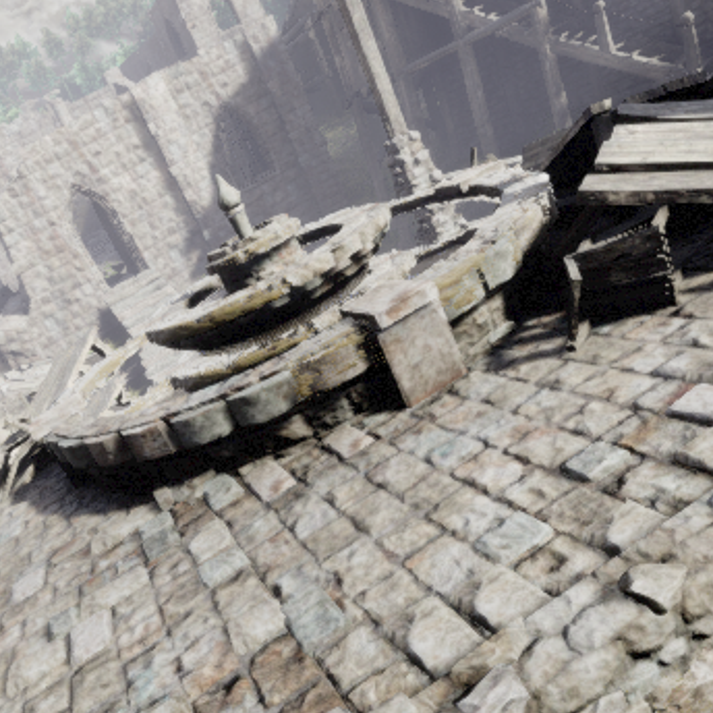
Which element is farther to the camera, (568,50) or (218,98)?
(218,98)

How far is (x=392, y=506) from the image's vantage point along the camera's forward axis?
4.10 m

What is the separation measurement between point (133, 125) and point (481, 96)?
12.8m

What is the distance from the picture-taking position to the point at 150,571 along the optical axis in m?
4.56

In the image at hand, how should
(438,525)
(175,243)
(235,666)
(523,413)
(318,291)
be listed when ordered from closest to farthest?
1. (235,666)
2. (438,525)
3. (523,413)
4. (318,291)
5. (175,243)

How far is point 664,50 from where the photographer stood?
21.3m

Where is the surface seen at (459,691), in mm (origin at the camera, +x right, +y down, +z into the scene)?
(397, 1305, 2493)

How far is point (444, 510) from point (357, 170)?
102 ft

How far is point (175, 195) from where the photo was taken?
27000mm

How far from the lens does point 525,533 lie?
335 cm

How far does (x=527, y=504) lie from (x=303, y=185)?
88.5ft

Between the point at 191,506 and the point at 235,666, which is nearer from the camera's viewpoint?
the point at 235,666

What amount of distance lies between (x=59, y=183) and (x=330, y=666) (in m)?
26.0

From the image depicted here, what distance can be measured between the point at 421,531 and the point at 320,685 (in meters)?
1.12

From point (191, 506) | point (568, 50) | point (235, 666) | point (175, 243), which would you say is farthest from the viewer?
point (175, 243)

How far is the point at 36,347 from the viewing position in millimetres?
24881

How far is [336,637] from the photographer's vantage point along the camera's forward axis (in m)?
3.18

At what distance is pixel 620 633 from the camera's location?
252 centimetres

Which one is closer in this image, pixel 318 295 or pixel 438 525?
pixel 438 525

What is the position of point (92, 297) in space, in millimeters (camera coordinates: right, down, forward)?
(-10616, -2325, 25965)

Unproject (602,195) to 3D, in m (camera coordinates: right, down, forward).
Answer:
(1.77, -1.14, 5.46)

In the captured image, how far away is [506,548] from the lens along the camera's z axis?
331 cm

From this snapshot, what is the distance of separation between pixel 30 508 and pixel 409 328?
4.86m
